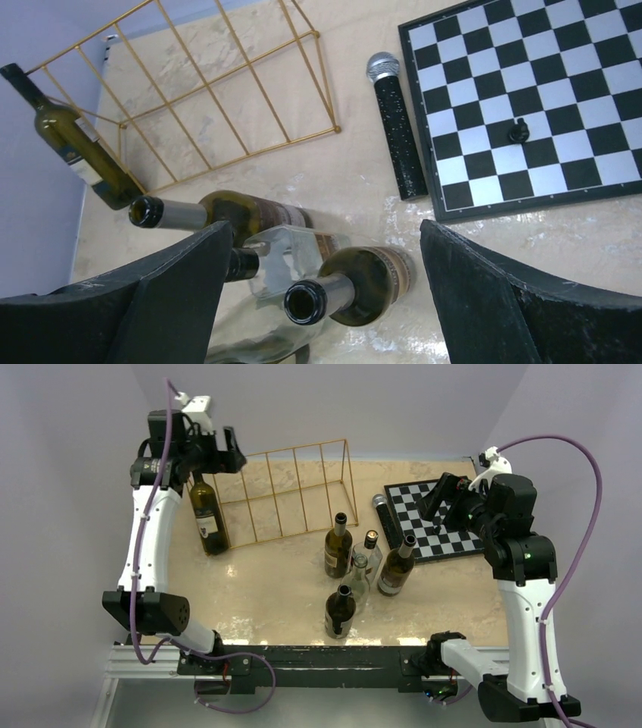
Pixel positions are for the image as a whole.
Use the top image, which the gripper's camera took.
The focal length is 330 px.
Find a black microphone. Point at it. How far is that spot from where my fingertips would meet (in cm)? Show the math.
Where the fingertips would meet: at (323, 245), depth: about 14.8 cm
Black microphone: at (397, 129), depth: about 47.4 cm
Ahead = object depth - fingertip depth = 47.4 - 14.8 = 32.6 cm
Right of the fingertips: about 10.3 cm
Down from the fingertips: about -10.8 cm
Straight-line distance = sqrt(ahead^2 + right^2 + down^2) = sqrt(32.6^2 + 10.3^2 + (-10.8)^2) = 35.9 cm
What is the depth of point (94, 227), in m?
0.742
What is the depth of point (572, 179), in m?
0.394
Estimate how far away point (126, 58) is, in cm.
80.7
